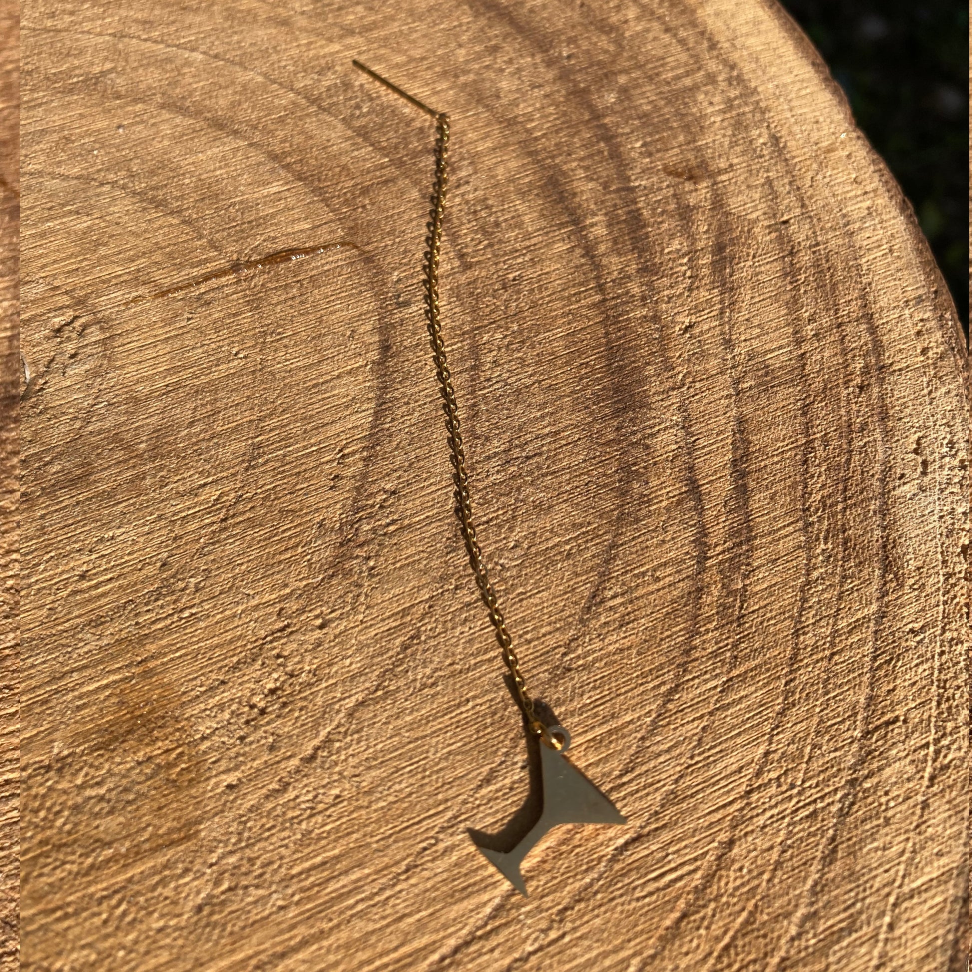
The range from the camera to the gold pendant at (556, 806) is 13.4 centimeters.
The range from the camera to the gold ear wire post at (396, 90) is 16.8 centimeters.
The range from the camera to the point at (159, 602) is 14.2 centimeters.
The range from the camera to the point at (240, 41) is 17.0 centimeters.
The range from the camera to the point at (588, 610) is 14.2 centimeters.
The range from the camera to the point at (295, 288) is 15.7 centimeters.
